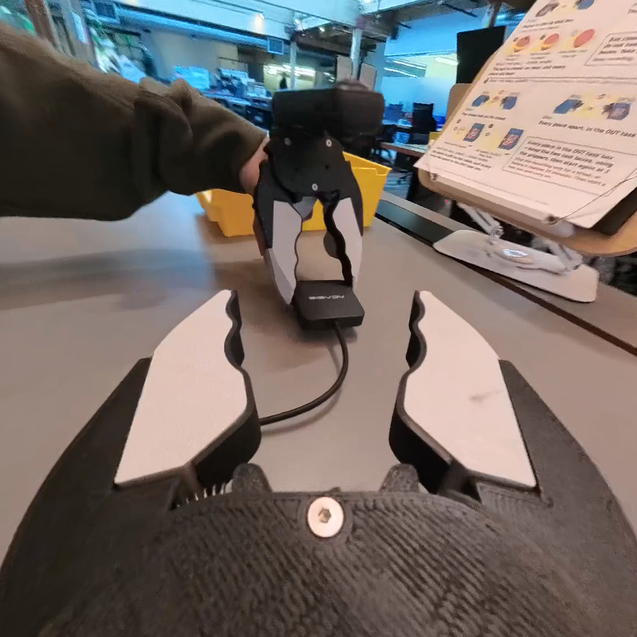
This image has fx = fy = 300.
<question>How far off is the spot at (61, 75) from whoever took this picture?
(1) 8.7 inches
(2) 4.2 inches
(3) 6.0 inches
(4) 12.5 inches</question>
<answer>(1) 8.7 inches</answer>
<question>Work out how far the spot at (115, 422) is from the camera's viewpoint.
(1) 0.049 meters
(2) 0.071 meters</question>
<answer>(2) 0.071 meters</answer>
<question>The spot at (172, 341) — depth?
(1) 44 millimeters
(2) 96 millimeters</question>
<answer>(2) 96 millimeters</answer>
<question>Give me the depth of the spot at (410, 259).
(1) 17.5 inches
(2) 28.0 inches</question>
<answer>(1) 17.5 inches</answer>
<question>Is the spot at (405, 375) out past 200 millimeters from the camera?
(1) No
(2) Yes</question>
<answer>(1) No</answer>
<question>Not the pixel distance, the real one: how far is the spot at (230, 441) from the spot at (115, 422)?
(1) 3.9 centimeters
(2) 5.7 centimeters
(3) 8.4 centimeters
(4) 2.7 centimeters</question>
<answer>(4) 2.7 centimeters</answer>
